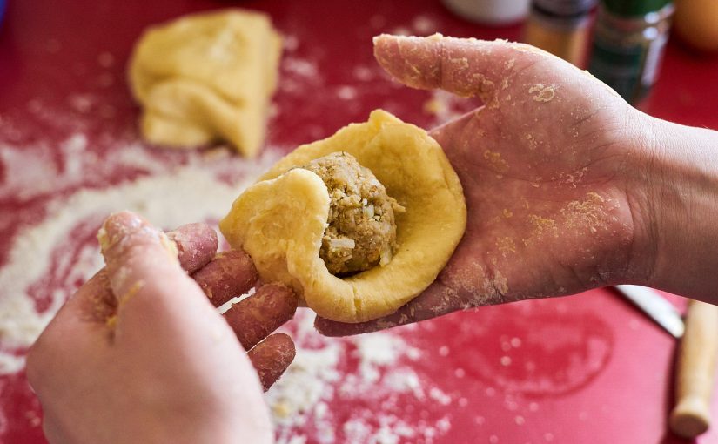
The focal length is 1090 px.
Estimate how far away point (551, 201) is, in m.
0.457
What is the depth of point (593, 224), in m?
0.444
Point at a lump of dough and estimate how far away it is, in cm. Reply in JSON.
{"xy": [306, 208], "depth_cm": 43.1}
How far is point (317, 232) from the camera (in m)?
0.431
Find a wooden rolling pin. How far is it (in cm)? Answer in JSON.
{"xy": [695, 372], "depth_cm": 51.8}
